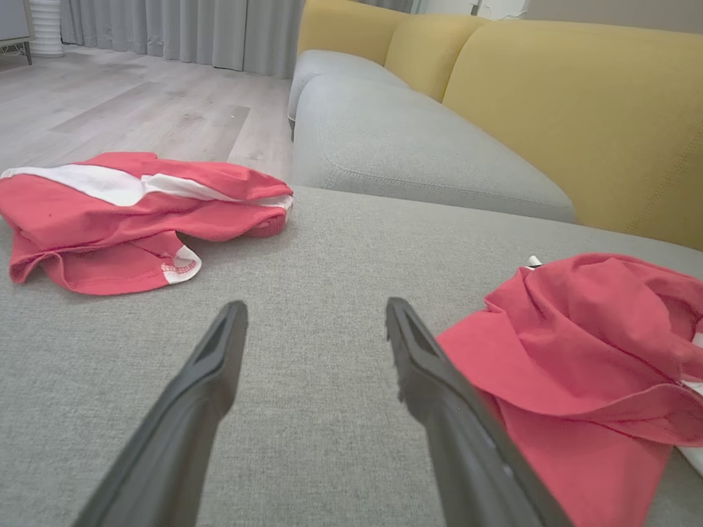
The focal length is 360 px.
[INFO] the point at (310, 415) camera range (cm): 19
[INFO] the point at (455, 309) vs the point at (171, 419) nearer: point at (171, 419)
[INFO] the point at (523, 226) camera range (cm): 47
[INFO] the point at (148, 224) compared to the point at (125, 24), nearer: point at (148, 224)
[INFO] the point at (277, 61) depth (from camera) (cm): 336
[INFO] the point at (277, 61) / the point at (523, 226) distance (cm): 355
